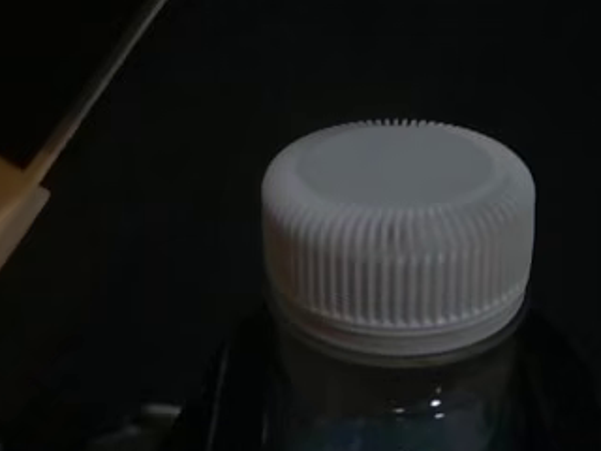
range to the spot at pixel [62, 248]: 21.1 inches.
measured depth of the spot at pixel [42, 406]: 20.6 inches.
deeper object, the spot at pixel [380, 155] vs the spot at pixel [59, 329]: The spot at pixel [59, 329].
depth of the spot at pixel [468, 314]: 2.9 inches.
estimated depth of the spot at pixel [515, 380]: 3.2 inches.
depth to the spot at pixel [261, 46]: 21.6 inches.
